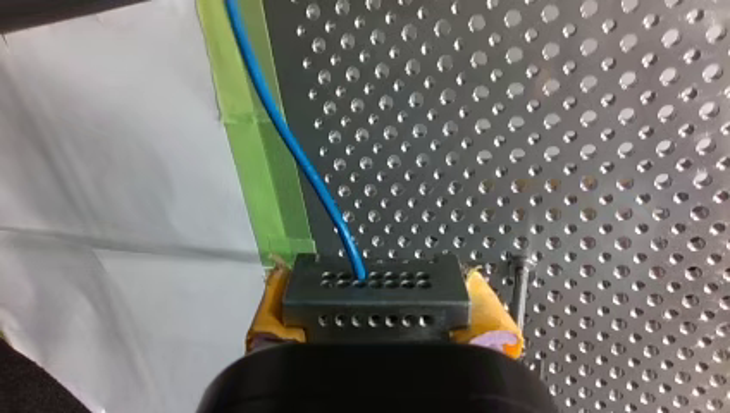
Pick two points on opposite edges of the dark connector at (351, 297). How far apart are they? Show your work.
Physical size ≈ 4.2 cm
Edges: (283, 297), (467, 297)
Size in the image = 467 - 283 = 184 px
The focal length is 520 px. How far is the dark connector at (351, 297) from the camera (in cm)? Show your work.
Distance = focal length · physical size / size in the image = 520 · 4.2 / 184 = 11.9 cm
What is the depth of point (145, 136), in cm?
41.2
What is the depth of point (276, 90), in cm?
35.6
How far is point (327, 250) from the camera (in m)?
0.397
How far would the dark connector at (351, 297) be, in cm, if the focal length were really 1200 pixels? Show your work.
Distance = focal length · physical size / size in the image = 1200 · 4.2 / 184 = 27.4 cm
